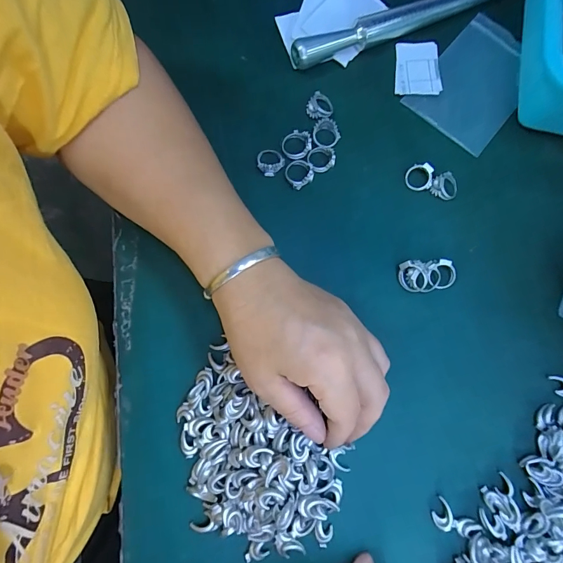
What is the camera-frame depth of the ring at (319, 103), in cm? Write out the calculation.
Edge pixels: (317, 90), (317, 120)
Real size across the view ~ 2.4 cm
Size in the image = 120 - 90 = 30 px
Focal length ~ 360 px
Distance = focal length * real size / size in the image = 360 * 2.4 / 30 = 28.8 cm
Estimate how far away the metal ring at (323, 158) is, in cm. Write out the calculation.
Edge pixels: (307, 159), (335, 159)
Real size across the view ~ 2.3 cm
Size in the image = 335 - 307 = 28 px
Distance = focal length * real size / size in the image = 360 * 2.3 / 28 = 29.6 cm
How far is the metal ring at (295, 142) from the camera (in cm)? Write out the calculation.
Edge pixels: (281, 145), (311, 145)
Real size across the view ~ 2.5 cm
Size in the image = 311 - 281 = 30 px
Distance = focal length * real size / size in the image = 360 * 2.5 / 30 = 30.0 cm
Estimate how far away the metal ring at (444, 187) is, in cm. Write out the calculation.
Edge pixels: (446, 171), (446, 201)
Real size across the view ~ 2.4 cm
Size in the image = 201 - 171 = 30 px
Distance = focal length * real size / size in the image = 360 * 2.4 / 30 = 28.8 cm
